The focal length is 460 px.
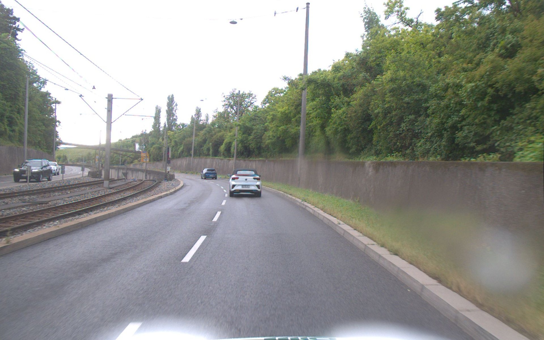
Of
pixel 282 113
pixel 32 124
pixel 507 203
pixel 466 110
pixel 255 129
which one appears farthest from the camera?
pixel 32 124

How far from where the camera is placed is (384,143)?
17.5 metres

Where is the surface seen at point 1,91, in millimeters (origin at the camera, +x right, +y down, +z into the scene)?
(-35408, -9344, 58899)

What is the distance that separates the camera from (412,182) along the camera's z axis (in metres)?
11.0

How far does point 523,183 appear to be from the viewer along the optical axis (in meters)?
6.40

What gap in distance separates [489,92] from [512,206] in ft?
13.5

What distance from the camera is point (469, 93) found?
10.3 metres

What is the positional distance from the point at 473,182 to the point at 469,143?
11.3 ft

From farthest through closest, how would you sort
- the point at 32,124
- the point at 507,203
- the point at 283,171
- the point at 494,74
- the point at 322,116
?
the point at 32,124 > the point at 283,171 > the point at 322,116 > the point at 494,74 > the point at 507,203

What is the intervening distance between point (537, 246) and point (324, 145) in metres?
24.5

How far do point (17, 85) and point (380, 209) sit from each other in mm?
61970

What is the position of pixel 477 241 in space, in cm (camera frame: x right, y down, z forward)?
(326, 116, 743)

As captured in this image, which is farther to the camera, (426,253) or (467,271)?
(426,253)

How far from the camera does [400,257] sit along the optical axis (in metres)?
7.20

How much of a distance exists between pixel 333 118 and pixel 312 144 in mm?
9513

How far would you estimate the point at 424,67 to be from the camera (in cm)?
1400

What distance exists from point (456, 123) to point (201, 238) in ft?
22.5

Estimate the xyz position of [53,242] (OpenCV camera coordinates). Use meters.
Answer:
(-4.59, 1.48, 9.42)

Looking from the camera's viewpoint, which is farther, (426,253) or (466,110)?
(466,110)

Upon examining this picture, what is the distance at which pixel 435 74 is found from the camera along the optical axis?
44.8 feet

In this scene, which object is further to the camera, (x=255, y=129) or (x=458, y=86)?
(x=255, y=129)

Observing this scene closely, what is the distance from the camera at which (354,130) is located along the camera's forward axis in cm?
2027

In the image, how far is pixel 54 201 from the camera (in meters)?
20.1
